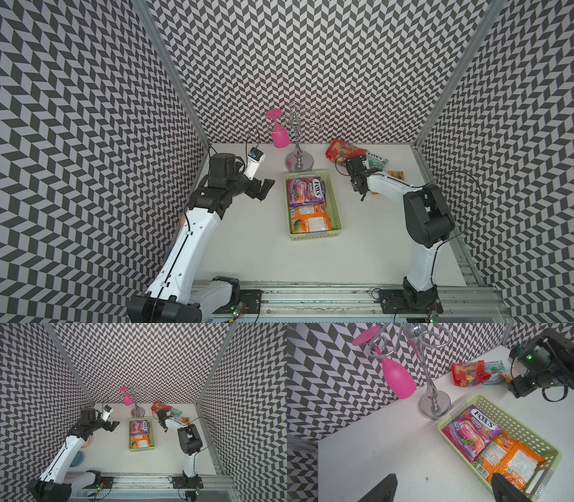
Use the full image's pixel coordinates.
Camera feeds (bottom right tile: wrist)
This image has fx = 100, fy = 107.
1. The basket located at (512, 422), left of the hand or right of it?
right
2. Teleop check — nudging the hand 60 centimetres forward, would it still be short of the basket located at (512, 422)?
No.
